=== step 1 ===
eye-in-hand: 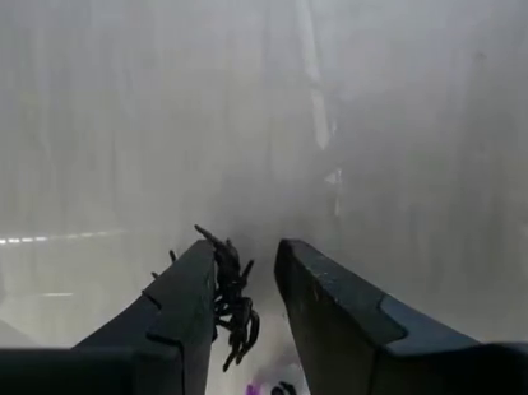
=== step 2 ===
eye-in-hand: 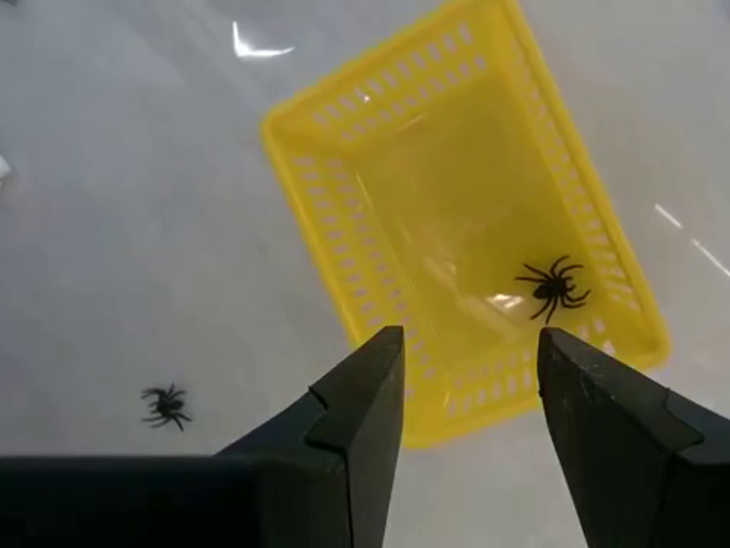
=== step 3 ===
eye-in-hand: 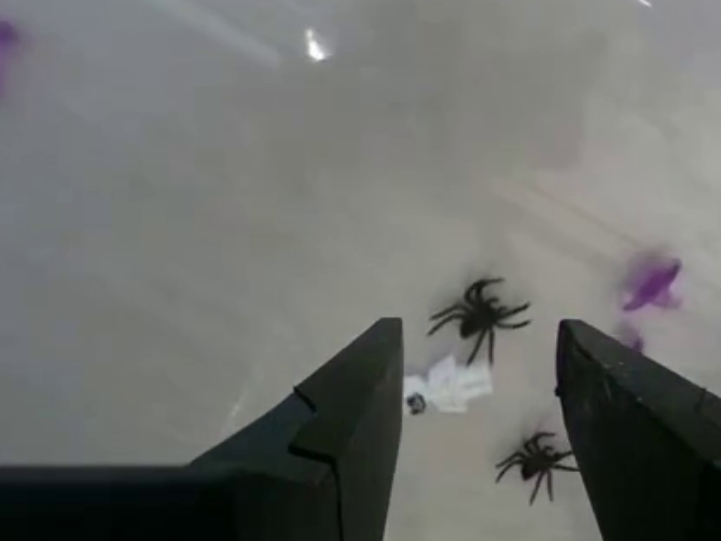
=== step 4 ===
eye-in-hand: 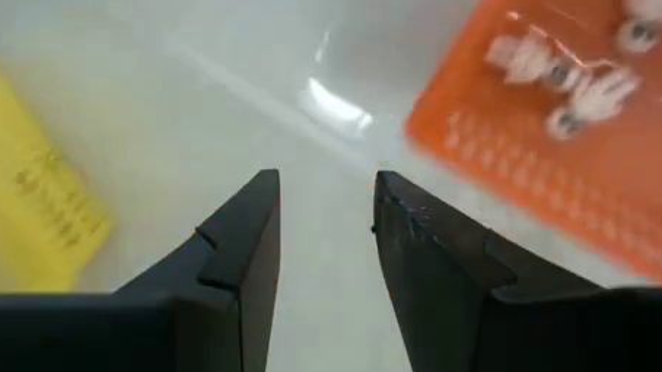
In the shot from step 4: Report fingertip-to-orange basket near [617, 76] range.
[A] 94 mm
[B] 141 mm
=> B
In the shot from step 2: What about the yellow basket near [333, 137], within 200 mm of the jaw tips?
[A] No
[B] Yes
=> B
